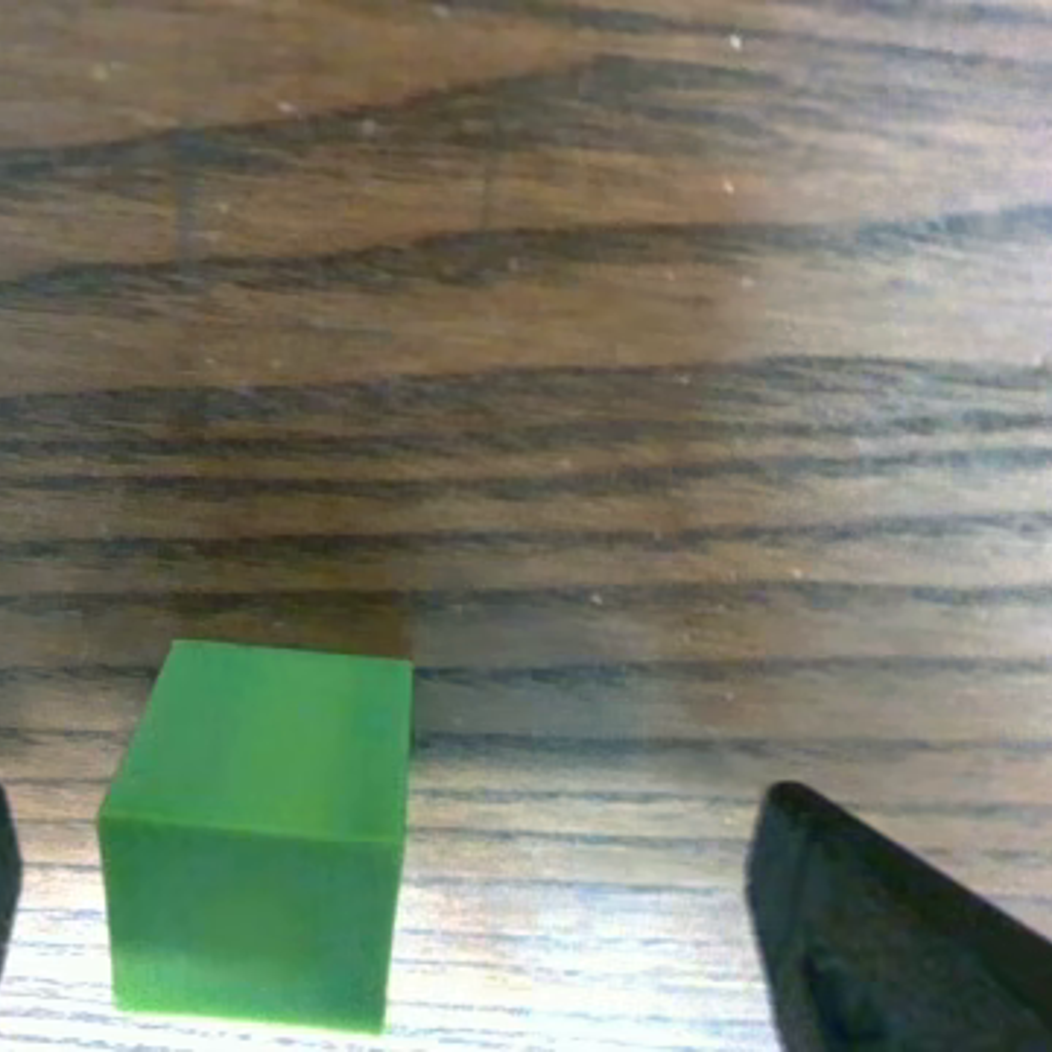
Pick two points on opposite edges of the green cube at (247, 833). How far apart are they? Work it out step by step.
True size ≈ 2.6 cm
Endpoints: (97, 821), (406, 847)
Size in the image = √((406 − 97)² + (847 − 821)²) = 310 px
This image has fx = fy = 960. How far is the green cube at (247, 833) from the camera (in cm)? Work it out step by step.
Depth = focal length × true size / size in the image = 960 × 2.6 / 310 = 8.1 cm
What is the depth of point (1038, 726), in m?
0.10
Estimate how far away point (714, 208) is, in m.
0.08
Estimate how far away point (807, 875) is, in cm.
7.9
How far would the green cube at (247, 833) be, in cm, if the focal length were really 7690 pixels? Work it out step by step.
Depth = focal length × true size / size in the image = 7690 × 2.6 / 310 = 64.5 cm
